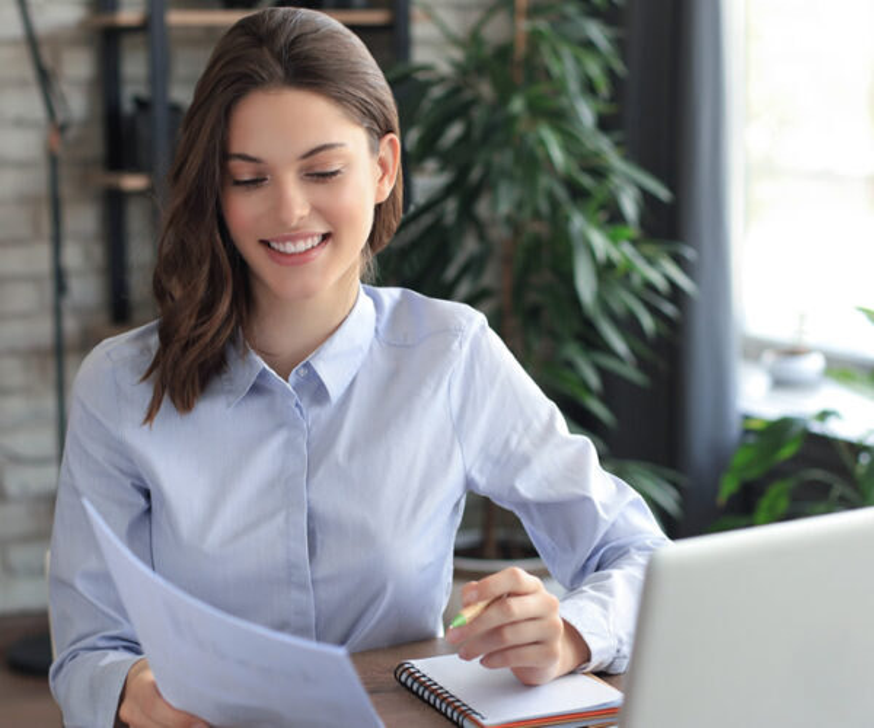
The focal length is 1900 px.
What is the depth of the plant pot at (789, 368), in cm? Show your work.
Edge pixels: (760, 362), (826, 362)
Actual size ~ 10.3 cm
Size in the image = 826 - 760 = 66 px
Depth = focal length * actual size / size in the image = 1900 * 10.3 / 66 = 296.5 cm
